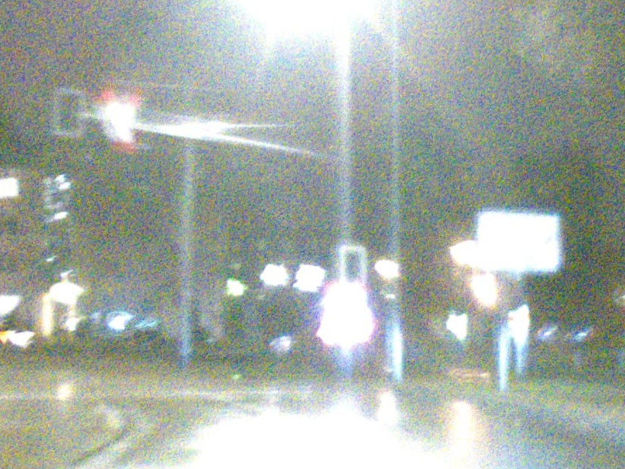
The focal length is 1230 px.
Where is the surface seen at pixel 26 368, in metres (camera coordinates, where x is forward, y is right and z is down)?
(42.68, -9.46, 4.29)

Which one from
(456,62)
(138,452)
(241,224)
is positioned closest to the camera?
(138,452)

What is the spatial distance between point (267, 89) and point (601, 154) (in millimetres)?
25850

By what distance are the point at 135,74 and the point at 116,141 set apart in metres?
1.52

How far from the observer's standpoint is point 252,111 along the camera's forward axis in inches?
1868

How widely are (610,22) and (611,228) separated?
6.01 metres

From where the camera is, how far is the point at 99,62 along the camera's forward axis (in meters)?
28.9

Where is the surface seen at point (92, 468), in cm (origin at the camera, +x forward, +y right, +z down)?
(1257, -217, 223)

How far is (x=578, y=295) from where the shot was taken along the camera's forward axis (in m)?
24.3

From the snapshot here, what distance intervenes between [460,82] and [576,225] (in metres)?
3.63

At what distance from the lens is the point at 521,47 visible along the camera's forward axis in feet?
64.2

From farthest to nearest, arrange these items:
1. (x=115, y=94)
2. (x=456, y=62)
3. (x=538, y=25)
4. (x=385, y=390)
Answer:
(x=115, y=94) > (x=385, y=390) > (x=456, y=62) > (x=538, y=25)

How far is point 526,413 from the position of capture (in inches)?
793

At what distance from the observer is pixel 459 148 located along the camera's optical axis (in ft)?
79.8

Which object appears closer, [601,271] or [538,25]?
[538,25]

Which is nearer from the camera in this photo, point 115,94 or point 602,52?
point 602,52

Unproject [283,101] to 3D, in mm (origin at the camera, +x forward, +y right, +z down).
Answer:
(48295, -1075, -4872)

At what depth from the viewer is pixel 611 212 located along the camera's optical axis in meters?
24.2

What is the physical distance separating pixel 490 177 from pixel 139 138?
354 inches

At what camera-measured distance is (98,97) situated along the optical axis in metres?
28.9

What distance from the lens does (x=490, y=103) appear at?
2412 centimetres

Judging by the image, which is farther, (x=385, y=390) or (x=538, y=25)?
(x=385, y=390)

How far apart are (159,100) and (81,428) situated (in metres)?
13.2
